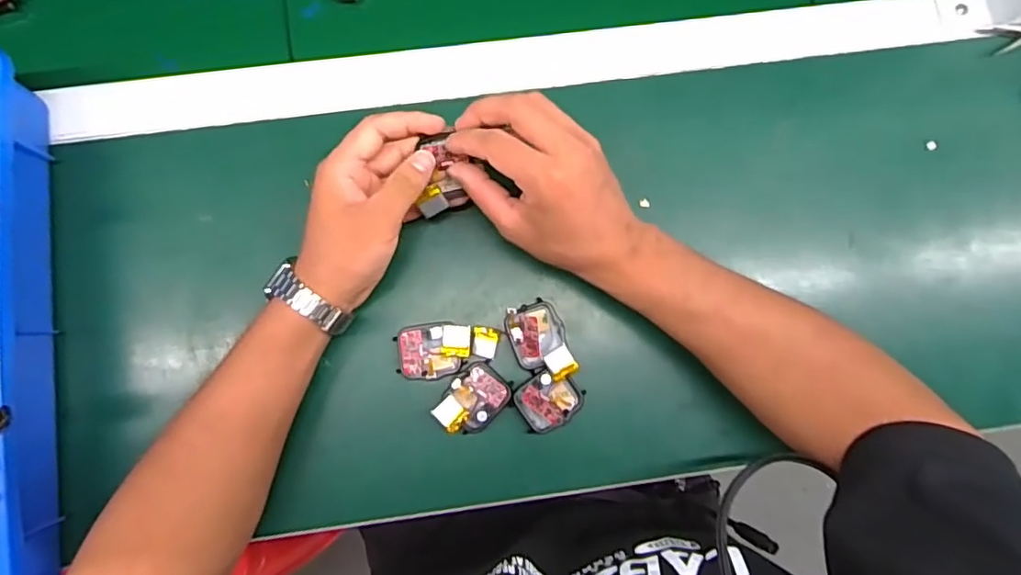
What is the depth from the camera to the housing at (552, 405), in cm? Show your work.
Opposite edges: (524, 419), (576, 385)
Physical span across the line of sight ≈ 4.5 cm
Span in the image = √((576 - 524)² + (419 - 385)²) = 62 px
Focal length ≈ 580 px
Depth = focal length × physical span / span in the image = 580 × 4.5 / 62 = 42.1 cm
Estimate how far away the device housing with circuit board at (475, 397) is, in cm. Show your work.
Opposite edges: (498, 374), (444, 428)
Physical span across the line of sight ≈ 5.4 cm
Span in the image = √((498 - 444)² + (428 - 374)²) = 76 px
Depth = focal length × physical span / span in the image = 580 × 5.4 / 76 = 41.2 cm
